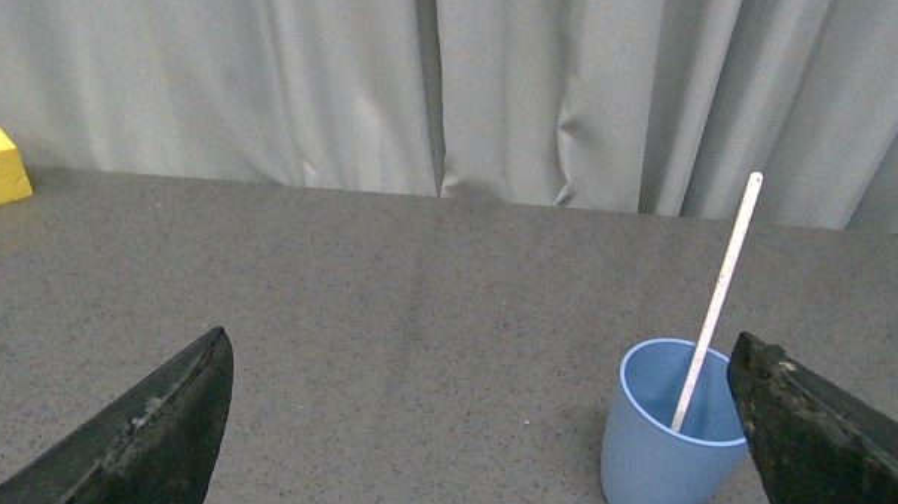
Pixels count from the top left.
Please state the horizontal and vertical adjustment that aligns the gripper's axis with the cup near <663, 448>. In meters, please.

right: 0.119 meters, down: 0.180 meters

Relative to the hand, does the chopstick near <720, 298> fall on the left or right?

right

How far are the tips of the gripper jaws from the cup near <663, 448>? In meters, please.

0.256 meters

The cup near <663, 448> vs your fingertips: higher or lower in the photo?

lower

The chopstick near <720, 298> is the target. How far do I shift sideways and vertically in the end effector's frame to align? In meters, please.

right: 0.149 meters, down: 0.112 meters

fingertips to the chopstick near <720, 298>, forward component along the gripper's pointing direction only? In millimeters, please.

177 millimeters

